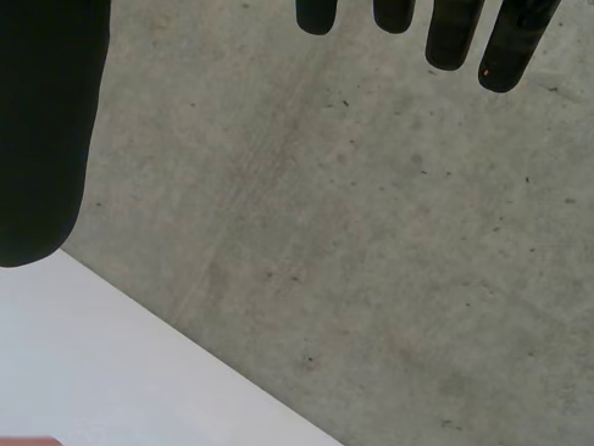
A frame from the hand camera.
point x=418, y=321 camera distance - 0.67 m.
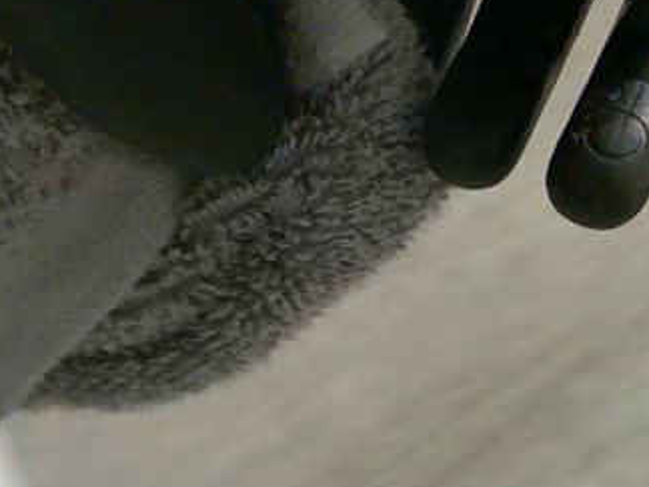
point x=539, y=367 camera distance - 0.63 m.
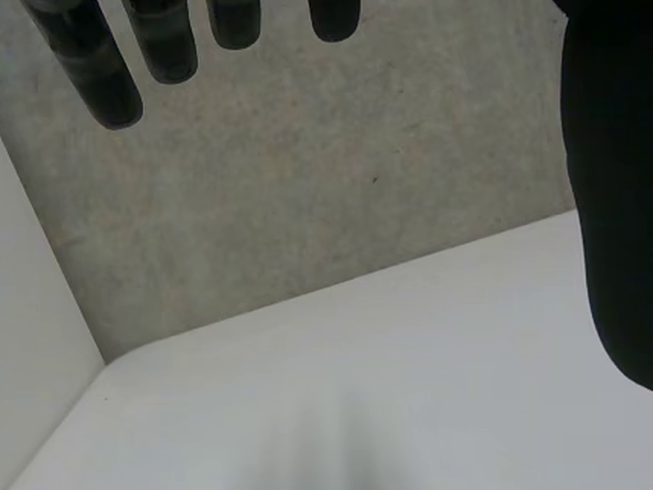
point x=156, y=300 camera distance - 0.69 m.
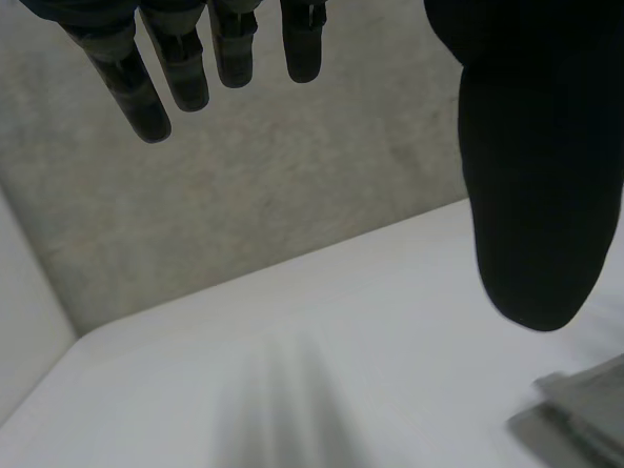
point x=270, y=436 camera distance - 0.30 m.
